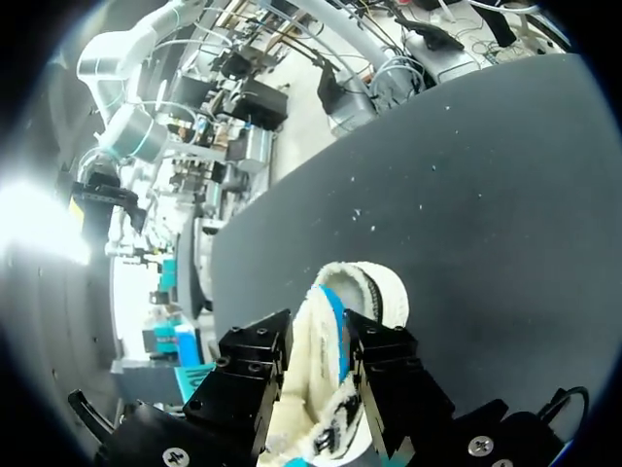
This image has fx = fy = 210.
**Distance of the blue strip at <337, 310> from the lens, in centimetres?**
12.8 cm

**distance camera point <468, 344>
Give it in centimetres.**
10.9 cm

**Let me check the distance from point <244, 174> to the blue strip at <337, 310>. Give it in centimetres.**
234.1 cm

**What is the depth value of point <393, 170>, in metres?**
0.173 m

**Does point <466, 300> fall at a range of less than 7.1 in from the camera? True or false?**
True

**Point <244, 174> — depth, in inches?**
84.5 in

